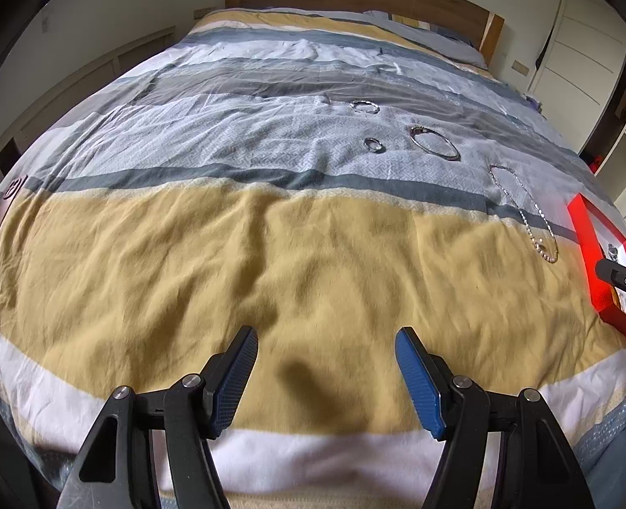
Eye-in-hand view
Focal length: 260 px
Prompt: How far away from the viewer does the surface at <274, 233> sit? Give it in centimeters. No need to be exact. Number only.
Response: 17

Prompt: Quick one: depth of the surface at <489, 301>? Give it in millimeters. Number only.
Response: 151

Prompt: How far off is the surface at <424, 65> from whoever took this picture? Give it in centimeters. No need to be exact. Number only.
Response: 64

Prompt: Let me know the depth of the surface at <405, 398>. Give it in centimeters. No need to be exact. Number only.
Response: 12

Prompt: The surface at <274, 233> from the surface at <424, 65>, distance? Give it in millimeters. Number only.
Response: 890

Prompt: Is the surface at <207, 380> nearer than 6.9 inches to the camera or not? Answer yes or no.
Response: Yes

